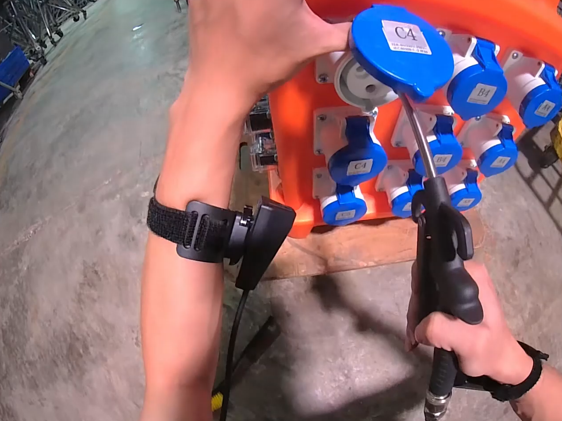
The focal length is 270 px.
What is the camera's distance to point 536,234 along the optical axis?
61.2 cm

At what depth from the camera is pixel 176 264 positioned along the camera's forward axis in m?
0.165

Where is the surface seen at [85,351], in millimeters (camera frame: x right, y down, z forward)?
(-569, 380, 545)

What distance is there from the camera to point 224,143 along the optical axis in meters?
0.153

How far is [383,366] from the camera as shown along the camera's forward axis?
50.6 cm

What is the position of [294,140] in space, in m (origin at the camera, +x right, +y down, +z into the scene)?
(0.016, -0.085, 0.319)

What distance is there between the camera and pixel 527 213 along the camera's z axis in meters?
0.648

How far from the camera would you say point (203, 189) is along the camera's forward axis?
0.158 meters

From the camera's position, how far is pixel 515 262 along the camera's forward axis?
1.889ft

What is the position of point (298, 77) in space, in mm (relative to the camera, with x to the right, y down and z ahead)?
(15, -128, 239)

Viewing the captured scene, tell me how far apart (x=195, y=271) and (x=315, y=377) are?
48.4 centimetres

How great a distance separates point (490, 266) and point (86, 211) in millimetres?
1269

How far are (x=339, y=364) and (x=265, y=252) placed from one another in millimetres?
459

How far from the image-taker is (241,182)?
612 millimetres

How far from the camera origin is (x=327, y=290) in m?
0.592

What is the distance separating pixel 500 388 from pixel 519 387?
0.021 meters

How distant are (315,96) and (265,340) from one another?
49.3 centimetres
